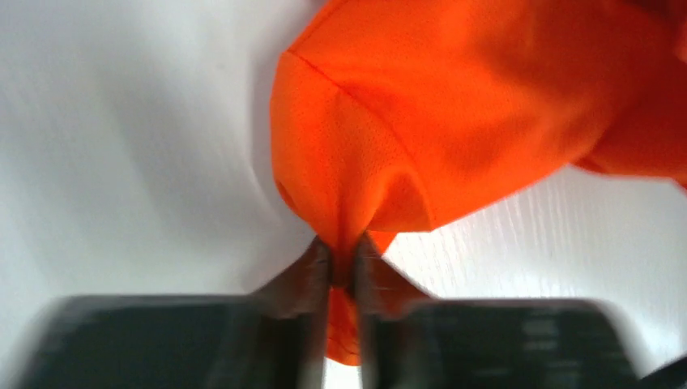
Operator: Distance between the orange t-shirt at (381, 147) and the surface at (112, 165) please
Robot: 10 cm
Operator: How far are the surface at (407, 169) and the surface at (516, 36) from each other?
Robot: 8 cm
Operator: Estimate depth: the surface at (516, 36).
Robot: 15 cm
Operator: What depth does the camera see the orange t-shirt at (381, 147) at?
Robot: 13 cm
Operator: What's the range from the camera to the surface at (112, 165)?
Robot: 13 cm
